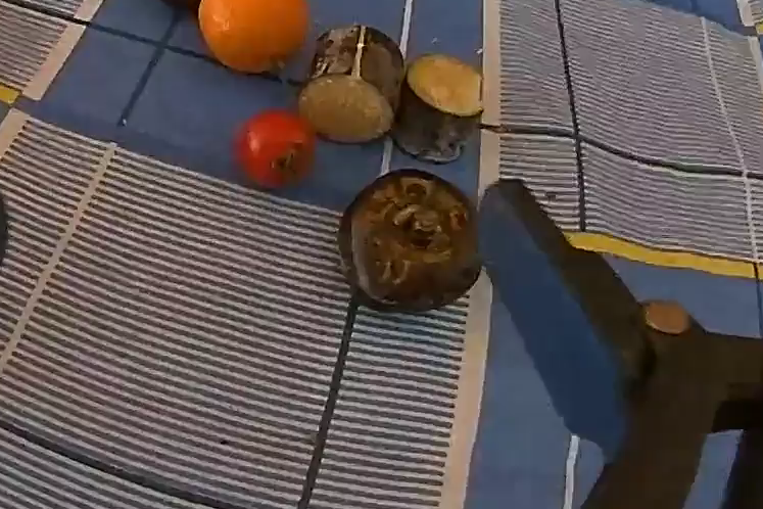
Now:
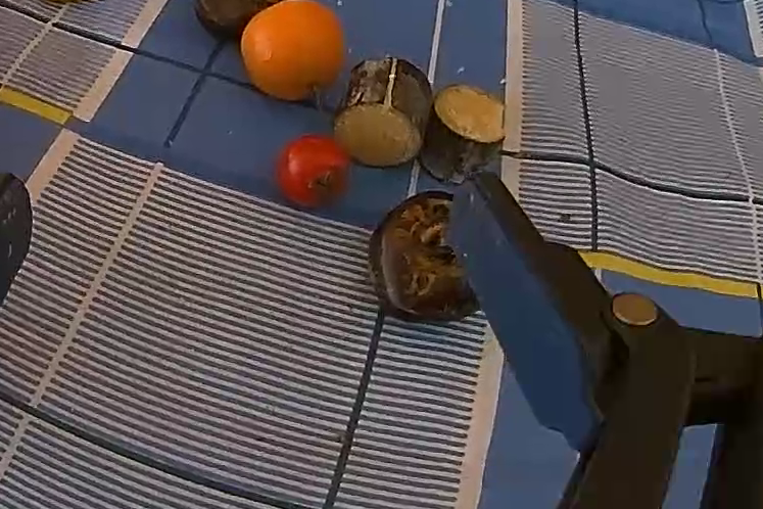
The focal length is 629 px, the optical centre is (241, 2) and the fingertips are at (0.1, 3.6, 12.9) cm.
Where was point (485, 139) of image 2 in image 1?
[462, 112]
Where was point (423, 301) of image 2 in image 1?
[398, 289]
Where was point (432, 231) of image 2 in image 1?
[406, 213]
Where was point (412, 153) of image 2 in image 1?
[383, 128]
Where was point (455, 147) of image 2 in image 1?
[430, 121]
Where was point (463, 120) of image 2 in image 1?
[438, 92]
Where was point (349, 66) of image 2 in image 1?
[315, 36]
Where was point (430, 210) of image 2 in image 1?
[404, 190]
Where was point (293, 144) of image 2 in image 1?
[255, 120]
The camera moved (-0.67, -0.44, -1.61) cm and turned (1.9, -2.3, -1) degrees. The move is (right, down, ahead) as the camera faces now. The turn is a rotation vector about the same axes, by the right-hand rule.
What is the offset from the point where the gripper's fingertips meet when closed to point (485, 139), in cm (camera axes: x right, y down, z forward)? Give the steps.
In image 1: (462, 112)
Lens distortion: too large to triangulate
Depth ≈ 21.8 cm
Right of the camera ≈ 9.1 cm
Down from the camera ≈ 5.1 cm
Offset = (right, down, depth) - fingertips = (9.1, 5.1, 21.8) - (0.1, 3.6, 12.9) = (9.0, 1.5, 8.9) cm
Between the fingers? no
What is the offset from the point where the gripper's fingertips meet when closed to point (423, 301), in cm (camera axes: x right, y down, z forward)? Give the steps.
In image 1: (398, 289)
Lens distortion: too large to triangulate
Depth ≈ 17.5 cm
Right of the camera ≈ 5.7 cm
Down from the camera ≈ 9.3 cm
Offset = (right, down, depth) - fingertips = (5.7, 9.3, 17.5) - (0.1, 3.6, 12.9) = (5.6, 5.7, 4.6) cm
Between the fingers? no
